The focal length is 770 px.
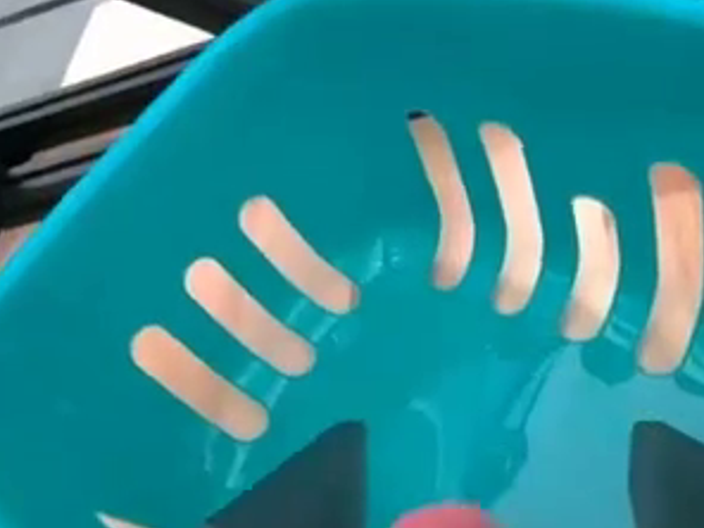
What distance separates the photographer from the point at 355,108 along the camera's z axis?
225mm

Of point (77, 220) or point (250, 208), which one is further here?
point (250, 208)

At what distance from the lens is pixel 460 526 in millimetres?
194

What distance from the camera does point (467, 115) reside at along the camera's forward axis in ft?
0.685

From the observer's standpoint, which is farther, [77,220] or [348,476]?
[77,220]

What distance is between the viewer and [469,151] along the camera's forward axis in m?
0.218

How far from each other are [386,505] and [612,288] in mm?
89

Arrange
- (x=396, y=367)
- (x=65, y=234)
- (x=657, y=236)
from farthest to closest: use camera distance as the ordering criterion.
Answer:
(x=396, y=367)
(x=65, y=234)
(x=657, y=236)

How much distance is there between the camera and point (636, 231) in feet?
0.639

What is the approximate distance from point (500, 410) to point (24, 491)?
12.8 cm

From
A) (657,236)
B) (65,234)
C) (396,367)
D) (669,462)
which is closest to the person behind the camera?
(669,462)

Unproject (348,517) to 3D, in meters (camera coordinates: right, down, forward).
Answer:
(0.000, 0.028, 0.085)

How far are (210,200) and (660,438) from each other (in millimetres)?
170

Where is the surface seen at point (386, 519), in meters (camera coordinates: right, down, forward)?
(0.010, 0.073, 0.217)

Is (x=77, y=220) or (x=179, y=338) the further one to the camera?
(x=179, y=338)

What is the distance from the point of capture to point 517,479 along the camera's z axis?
0.205 metres

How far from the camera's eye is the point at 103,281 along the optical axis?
22.7 cm

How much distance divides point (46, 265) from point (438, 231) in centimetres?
11.2

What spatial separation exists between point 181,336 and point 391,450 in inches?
2.85

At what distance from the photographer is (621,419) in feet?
0.653

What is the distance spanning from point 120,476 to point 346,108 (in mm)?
123

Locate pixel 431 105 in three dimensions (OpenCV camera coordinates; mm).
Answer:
(22, -43, 214)

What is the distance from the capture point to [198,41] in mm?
410
